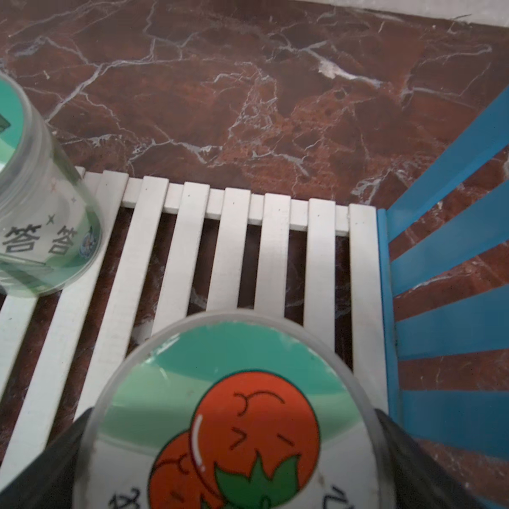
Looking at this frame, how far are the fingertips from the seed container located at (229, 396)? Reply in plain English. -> Distance from the claw tips to the seed container located at (229, 396) is estimated at 2.8 centimetres.
